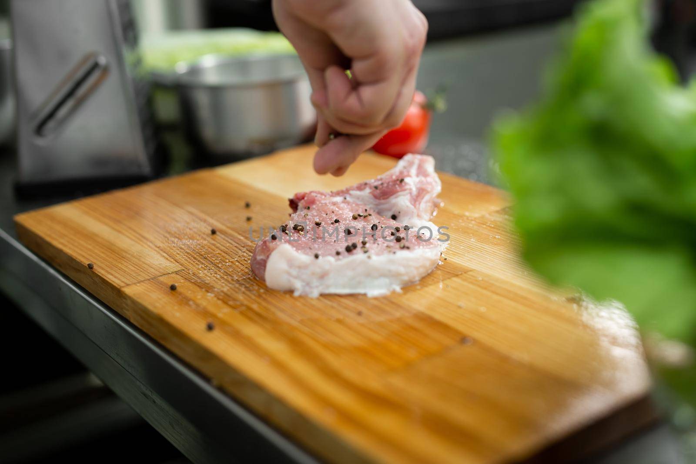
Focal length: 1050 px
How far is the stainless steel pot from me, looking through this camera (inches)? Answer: The depth is 39.1 inches.
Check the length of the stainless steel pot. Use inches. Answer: It's 6.2 inches long.
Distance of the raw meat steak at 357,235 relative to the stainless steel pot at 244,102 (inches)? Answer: 10.5 inches
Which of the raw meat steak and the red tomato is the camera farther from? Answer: Probably the red tomato.
